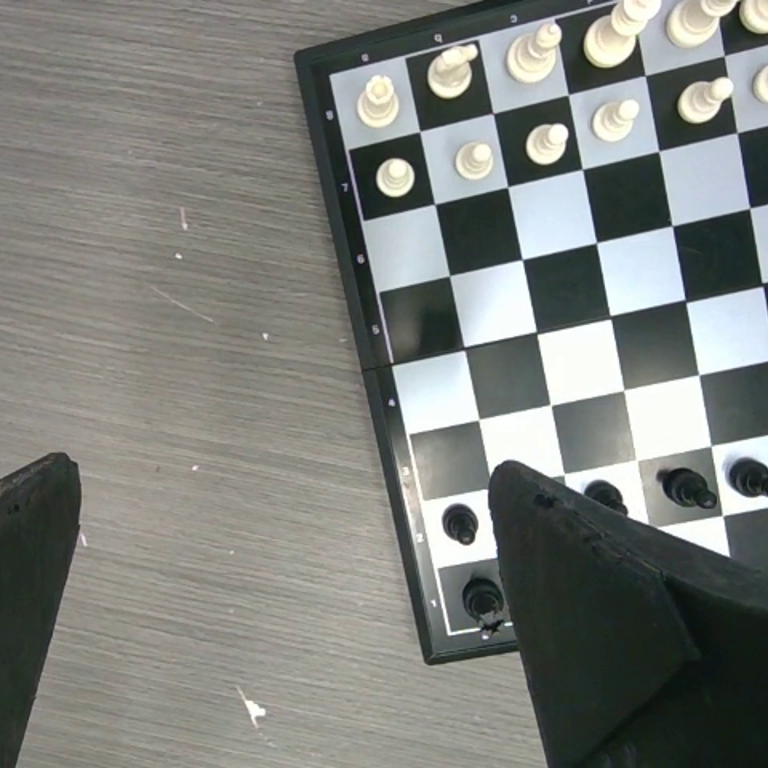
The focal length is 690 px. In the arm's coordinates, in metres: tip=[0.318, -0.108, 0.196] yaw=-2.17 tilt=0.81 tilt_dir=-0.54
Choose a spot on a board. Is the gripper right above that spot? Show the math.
Board: pixel (669, 303)
Where the gripper would land: (314, 402)
Gap right in the image ≈ 0.152 m
Gap up in the image ≈ 0.045 m
Image right, in the arm's axes = (cos(yaw), sin(yaw)) = (cos(-2.17), sin(-2.17)) = (-0.564, -0.826)
Image up, in the arm's axes = (-sin(yaw), cos(yaw)) = (0.826, -0.564)
Move = gap right · image right + gap up · image up = 0.152 · (-0.564, -0.826) + 0.045 · (0.826, -0.564) = (-0.049, -0.151) m
New position = tip + move = (0.318, -0.108) + (-0.049, -0.151) = (0.269, -0.259) m
Distance to move = √((-0.049)² + (-0.151)²) = 0.159 m
Lined up (within 0.02 m)? 0.159 ≥ 0.02, so no
